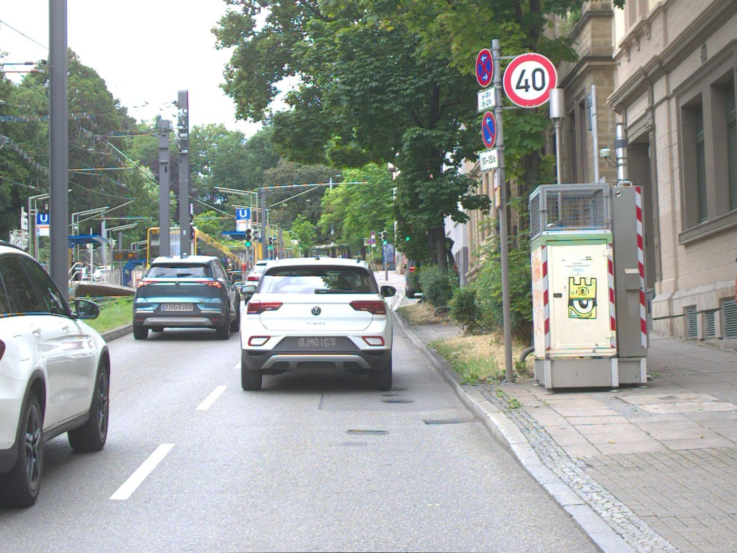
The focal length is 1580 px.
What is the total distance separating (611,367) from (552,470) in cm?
429

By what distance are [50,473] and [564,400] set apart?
6145 mm

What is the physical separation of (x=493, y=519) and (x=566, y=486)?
132 cm

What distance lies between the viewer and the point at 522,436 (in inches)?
517

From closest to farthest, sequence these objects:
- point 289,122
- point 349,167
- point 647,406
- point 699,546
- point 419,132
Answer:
point 699,546
point 647,406
point 419,132
point 289,122
point 349,167

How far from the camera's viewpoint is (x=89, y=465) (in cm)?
1182

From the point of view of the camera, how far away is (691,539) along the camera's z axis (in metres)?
8.55

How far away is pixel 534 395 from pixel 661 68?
1057 cm

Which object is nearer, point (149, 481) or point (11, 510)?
point (11, 510)

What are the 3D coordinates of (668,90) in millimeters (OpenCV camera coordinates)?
(4808, -2970, 25387)

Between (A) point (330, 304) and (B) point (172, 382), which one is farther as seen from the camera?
(B) point (172, 382)

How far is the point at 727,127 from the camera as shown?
21.8m

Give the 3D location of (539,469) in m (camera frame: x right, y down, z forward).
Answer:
(1.26, 1.41, 11.65)

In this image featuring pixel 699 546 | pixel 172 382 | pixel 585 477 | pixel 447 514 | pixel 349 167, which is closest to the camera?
pixel 699 546

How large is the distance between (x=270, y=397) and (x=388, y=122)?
1895 centimetres

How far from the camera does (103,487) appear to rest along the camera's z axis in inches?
431

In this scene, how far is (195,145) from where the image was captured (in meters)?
52.5

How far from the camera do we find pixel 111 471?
11795 mm

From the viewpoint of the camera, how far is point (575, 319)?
1571 centimetres

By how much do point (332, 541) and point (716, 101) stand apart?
15.1 meters

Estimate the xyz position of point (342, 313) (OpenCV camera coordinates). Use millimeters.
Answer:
(-285, 399, 17384)

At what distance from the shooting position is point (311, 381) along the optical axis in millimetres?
17551

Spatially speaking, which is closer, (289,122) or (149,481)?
(149,481)
